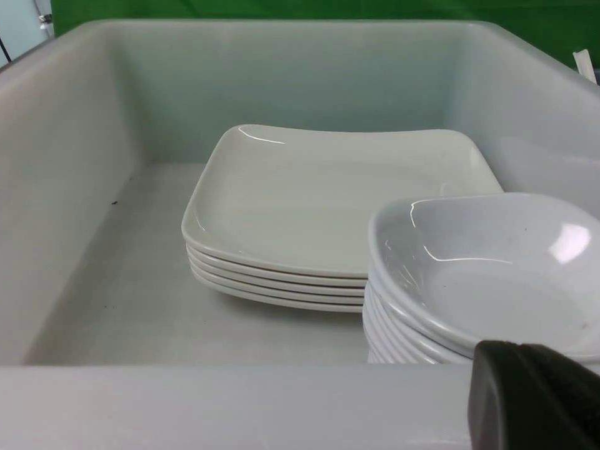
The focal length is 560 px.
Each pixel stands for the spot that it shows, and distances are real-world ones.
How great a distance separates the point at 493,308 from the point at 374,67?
361 mm

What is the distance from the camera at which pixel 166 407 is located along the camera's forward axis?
0.131 meters

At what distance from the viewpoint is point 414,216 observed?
28.3 centimetres

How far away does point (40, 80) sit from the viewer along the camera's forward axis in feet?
1.285

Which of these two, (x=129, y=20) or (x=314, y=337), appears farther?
(x=129, y=20)

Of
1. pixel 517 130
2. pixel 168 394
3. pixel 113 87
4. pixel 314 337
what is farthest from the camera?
pixel 113 87

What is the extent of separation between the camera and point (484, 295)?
0.269 m

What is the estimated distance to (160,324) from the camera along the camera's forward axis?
0.374m

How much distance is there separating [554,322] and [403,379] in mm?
149

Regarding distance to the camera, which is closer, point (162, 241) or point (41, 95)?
point (41, 95)

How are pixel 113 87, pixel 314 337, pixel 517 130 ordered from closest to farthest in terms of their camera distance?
pixel 314 337 < pixel 517 130 < pixel 113 87

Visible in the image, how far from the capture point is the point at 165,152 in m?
0.602

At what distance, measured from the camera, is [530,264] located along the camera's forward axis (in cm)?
28.5

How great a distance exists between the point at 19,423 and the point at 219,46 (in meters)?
0.474

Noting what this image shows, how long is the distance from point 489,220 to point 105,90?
37.2 centimetres

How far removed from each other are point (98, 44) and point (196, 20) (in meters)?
0.096

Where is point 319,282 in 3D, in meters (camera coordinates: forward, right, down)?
(0.348, 0.012, 0.036)

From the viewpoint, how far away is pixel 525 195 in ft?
0.971

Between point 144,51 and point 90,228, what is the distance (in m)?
0.193

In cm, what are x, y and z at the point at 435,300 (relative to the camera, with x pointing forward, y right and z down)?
(26.2, 6.3, 3.5)

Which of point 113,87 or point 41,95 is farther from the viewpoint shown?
point 113,87

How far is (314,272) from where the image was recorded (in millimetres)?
344

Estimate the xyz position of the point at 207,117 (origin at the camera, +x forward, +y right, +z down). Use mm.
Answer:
(585, -95, -111)
